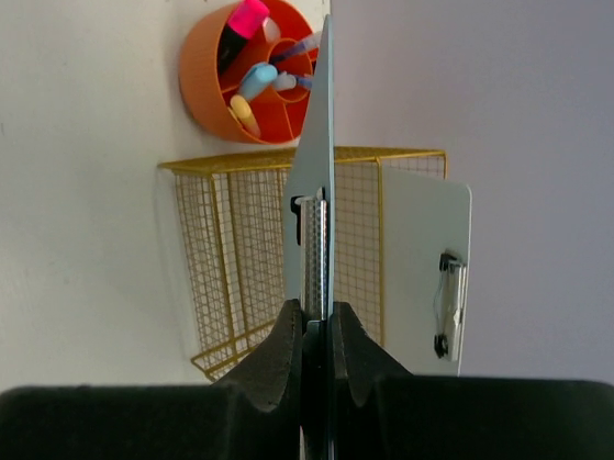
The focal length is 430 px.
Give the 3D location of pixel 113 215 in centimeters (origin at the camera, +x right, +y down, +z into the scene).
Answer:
(-20.4, -1.5, 46.1)

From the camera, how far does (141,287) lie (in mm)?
495

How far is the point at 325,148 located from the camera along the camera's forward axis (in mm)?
139

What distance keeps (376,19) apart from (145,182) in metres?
0.369

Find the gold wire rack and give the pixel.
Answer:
[229, 264]

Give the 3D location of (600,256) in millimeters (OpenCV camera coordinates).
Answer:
(311, 28, 443)

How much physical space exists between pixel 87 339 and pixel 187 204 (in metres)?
0.182

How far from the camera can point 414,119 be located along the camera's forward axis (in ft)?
1.868

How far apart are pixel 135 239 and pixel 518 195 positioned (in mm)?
437

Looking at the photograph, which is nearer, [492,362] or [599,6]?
[599,6]

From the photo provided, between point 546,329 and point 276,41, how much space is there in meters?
0.442

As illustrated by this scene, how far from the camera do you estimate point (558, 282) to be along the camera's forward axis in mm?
477

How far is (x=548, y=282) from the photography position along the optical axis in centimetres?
48.5

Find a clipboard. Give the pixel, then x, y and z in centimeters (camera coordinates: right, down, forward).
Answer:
[321, 121], at (0.5, -3.7, 14.8)

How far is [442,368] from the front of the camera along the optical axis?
0.388 meters

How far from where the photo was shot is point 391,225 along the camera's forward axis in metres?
0.440

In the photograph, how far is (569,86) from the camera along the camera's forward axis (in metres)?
0.435

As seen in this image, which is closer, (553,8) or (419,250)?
(419,250)

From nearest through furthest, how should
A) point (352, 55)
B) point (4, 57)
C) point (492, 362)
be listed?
1. point (4, 57)
2. point (492, 362)
3. point (352, 55)
